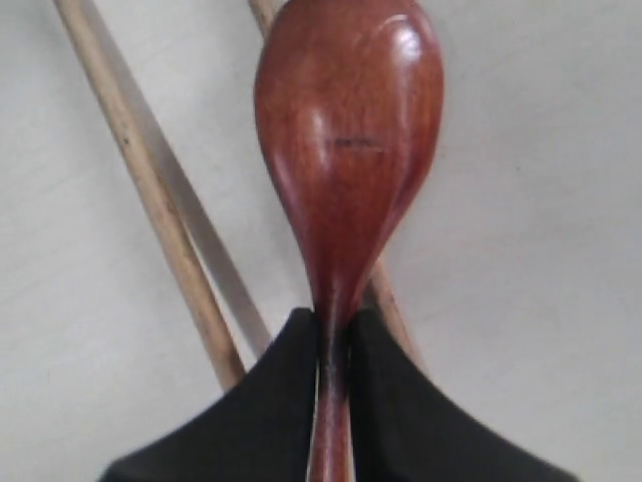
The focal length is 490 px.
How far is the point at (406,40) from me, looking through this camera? about 10.7 cm
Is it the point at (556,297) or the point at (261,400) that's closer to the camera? the point at (261,400)
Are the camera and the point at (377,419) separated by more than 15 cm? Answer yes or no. no
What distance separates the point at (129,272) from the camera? about 14.2 cm
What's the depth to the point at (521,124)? about 12.3 cm
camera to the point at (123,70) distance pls about 12.9 cm
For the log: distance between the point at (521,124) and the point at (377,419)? about 8.4 cm
